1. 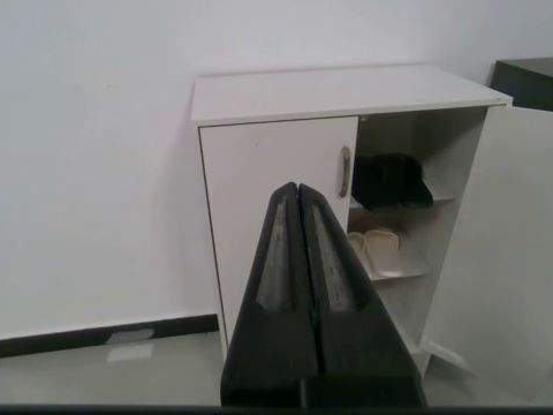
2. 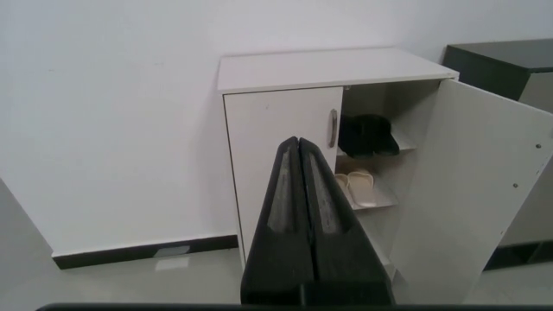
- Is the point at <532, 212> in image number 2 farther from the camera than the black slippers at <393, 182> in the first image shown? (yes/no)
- Yes
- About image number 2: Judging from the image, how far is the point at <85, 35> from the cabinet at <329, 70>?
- Approx. 59.8 cm
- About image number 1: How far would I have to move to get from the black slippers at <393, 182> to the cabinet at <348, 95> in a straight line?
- Approx. 21.5 cm
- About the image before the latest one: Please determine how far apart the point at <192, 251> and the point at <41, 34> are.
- Approx. 57.4 cm
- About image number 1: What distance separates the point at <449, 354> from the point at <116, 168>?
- Approx. 87.7 cm
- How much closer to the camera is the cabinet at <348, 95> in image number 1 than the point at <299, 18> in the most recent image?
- 9.6 cm
